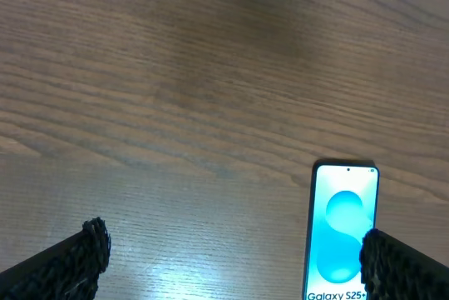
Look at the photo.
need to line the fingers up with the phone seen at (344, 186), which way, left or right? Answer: right
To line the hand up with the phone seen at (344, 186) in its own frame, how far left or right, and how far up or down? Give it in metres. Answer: right: 0.118, down: 0.089
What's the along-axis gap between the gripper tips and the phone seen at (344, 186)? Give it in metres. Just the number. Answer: 0.172
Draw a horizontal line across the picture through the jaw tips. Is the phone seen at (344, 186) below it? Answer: no
